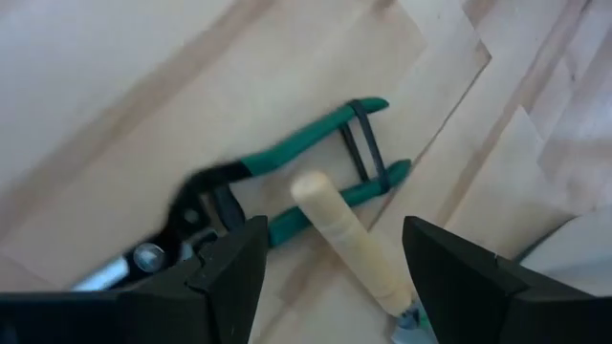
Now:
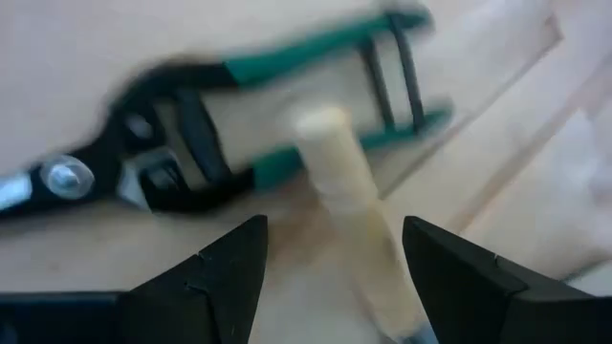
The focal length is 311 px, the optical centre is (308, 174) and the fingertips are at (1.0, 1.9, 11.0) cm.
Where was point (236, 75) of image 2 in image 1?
[250, 168]
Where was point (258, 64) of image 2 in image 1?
[263, 157]
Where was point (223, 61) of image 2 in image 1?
[239, 160]
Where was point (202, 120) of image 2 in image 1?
[232, 204]
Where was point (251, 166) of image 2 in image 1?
[268, 228]
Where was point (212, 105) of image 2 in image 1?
[237, 192]
